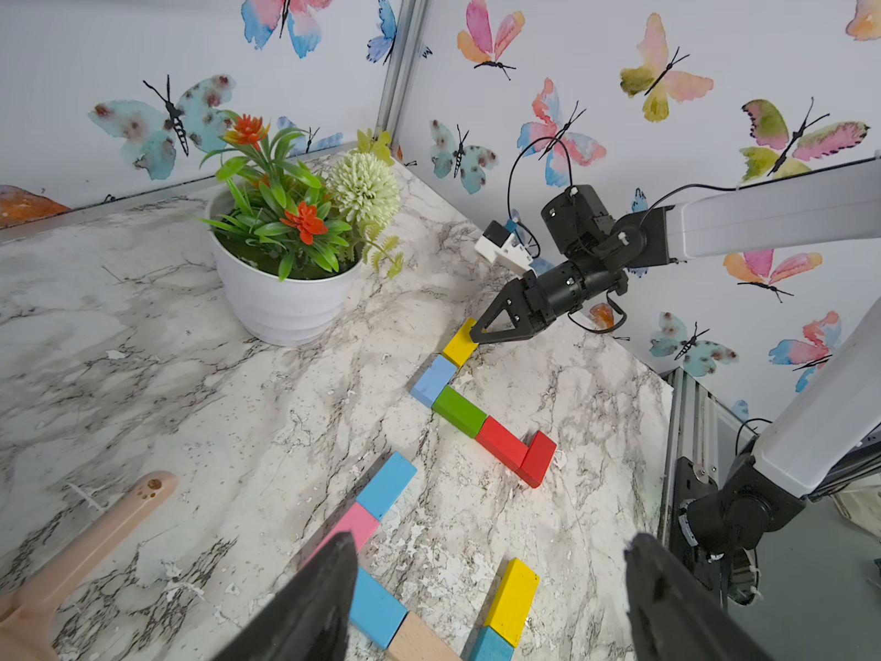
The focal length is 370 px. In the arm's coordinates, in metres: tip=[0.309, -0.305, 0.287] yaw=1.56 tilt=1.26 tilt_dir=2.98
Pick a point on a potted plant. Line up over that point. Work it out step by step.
Potted plant: at (299, 226)
Where the gripper would land: (334, 656)
Error right in the picture ≈ -0.112 m
Error up in the picture ≈ 0.229 m
Picture right, in the arm's axes = (cos(yaw), sin(yaw)) = (cos(1.56), sin(1.56)) = (0.011, 1.000)
Picture up, in the arm's axes = (-sin(yaw), cos(yaw)) = (-1.000, 0.011)
Move = error right × picture right + error up × picture up = -0.112 × (0.011, 1.000) + 0.229 × (-1.000, 0.011) = (-0.230, -0.109) m
Goal = tip + move = (0.309, -0.305) + (-0.230, -0.109) = (0.079, -0.414) m
Distance to move = √((-0.230)² + (-0.109)²) = 0.255 m
Lined up to begin with (within 0.02 m)? 0.255 ≥ 0.02, so no
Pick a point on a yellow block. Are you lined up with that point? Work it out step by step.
Yellow block: at (511, 604)
Where the gripper would land: (334, 656)
Error right in the picture ≈ 0.145 m
Error up in the picture ≈ 0.039 m
Picture right, in the arm's axes = (cos(yaw), sin(yaw)) = (cos(1.56), sin(1.56)) = (0.011, 1.000)
Picture up, in the arm's axes = (-sin(yaw), cos(yaw)) = (-1.000, 0.011)
Move = error right × picture right + error up × picture up = 0.145 × (0.011, 1.000) + 0.039 × (-1.000, 0.011) = (-0.037, 0.145) m
Goal = tip + move = (0.309, -0.305) + (-0.037, 0.145) = (0.272, -0.160) m
Distance to move = √((-0.037)² + 0.145²) = 0.150 m
Lined up (within 0.02 m)? 0.150 ≥ 0.02, so no
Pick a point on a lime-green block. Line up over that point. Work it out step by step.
Lime-green block: at (453, 405)
Where the gripper would land: (334, 656)
Error right in the picture ≈ 0.073 m
Error up in the picture ≈ 0.214 m
Picture right, in the arm's axes = (cos(yaw), sin(yaw)) = (cos(1.56), sin(1.56)) = (0.011, 1.000)
Picture up, in the arm's axes = (-sin(yaw), cos(yaw)) = (-1.000, 0.011)
Move = error right × picture right + error up × picture up = 0.073 × (0.011, 1.000) + 0.214 × (-1.000, 0.011) = (-0.213, 0.075) m
Goal = tip + move = (0.309, -0.305) + (-0.213, 0.075) = (0.096, -0.230) m
Distance to move = √((-0.213)² + 0.075²) = 0.226 m
Lined up to begin with (within 0.02 m)? 0.226 ≥ 0.02, so no
